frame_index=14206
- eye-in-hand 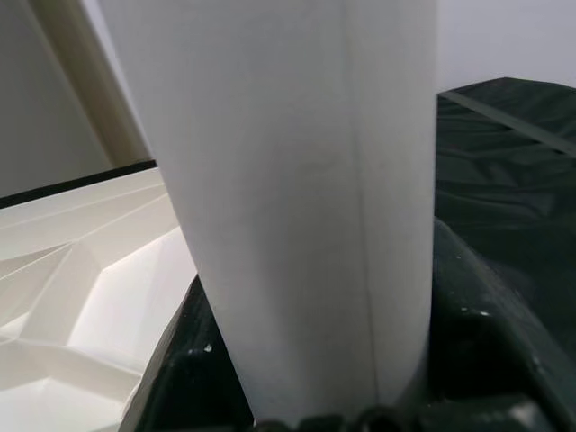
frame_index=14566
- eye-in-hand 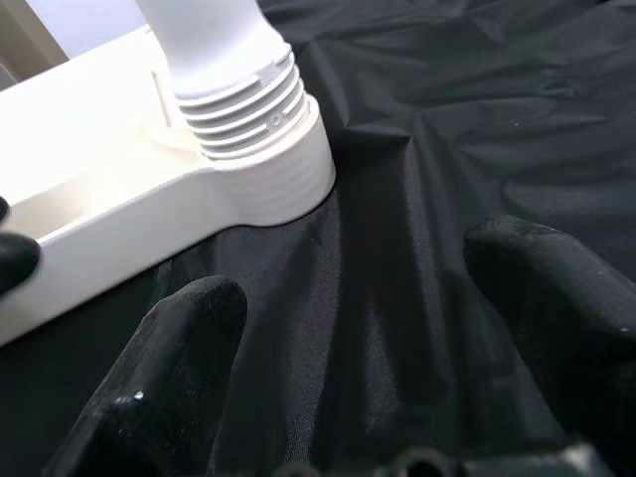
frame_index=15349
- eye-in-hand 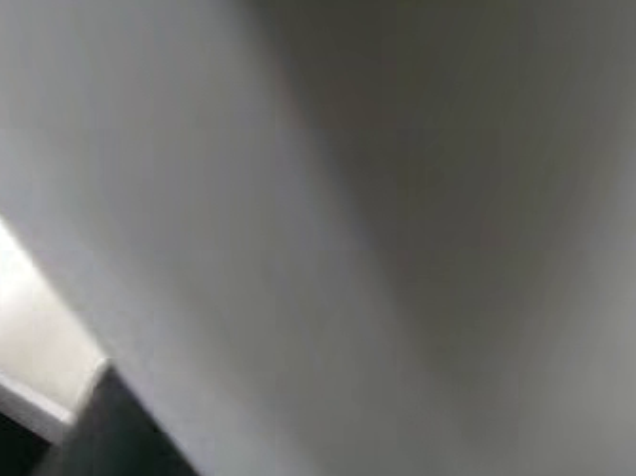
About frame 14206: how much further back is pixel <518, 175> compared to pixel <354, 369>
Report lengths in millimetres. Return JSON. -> {"result_mm": 267}
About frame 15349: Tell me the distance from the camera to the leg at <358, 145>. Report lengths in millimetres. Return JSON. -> {"result_mm": 49}
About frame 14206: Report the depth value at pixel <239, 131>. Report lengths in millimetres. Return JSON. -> {"result_mm": 48}
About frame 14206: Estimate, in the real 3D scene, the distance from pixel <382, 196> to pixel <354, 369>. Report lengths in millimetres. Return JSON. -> {"result_mm": 26}
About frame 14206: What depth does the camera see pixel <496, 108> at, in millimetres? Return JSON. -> {"result_mm": 428}
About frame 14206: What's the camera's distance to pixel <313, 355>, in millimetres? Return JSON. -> {"result_mm": 54}
